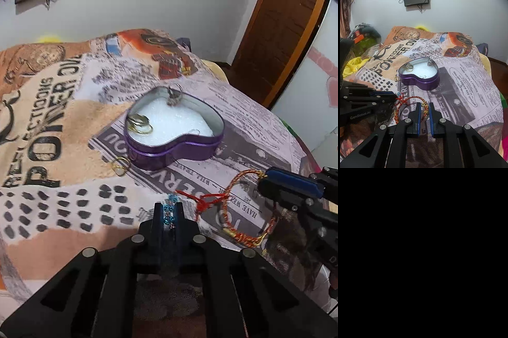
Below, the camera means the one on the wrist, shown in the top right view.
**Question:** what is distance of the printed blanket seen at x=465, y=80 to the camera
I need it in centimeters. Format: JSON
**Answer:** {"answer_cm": 18.7}

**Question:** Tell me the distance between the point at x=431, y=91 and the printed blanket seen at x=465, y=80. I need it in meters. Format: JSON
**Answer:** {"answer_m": 0.093}

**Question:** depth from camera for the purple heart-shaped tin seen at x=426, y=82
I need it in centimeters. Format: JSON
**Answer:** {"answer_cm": 16.5}

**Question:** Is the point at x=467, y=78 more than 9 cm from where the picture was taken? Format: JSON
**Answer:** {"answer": true}

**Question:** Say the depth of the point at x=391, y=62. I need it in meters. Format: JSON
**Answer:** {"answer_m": 0.257}

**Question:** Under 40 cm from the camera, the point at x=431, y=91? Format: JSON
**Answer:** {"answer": true}

